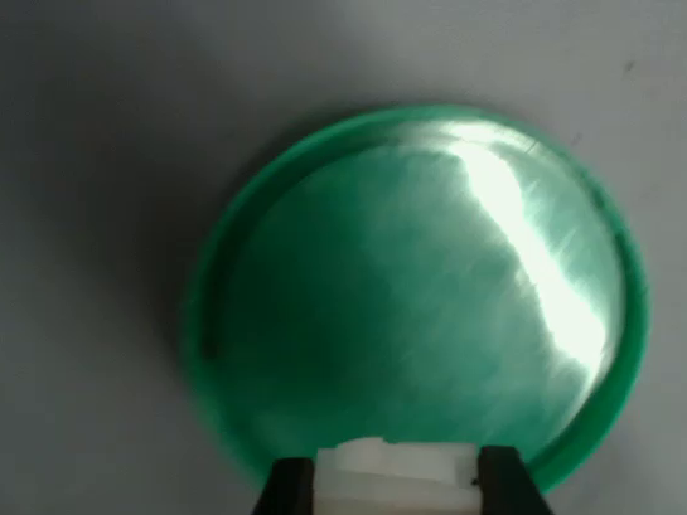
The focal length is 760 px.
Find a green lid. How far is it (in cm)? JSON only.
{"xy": [421, 290], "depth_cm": 14.5}
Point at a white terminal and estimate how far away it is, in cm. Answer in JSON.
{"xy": [395, 510], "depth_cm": 10.6}
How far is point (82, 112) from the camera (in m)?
0.132
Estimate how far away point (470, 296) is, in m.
0.146
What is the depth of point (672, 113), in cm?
13.6
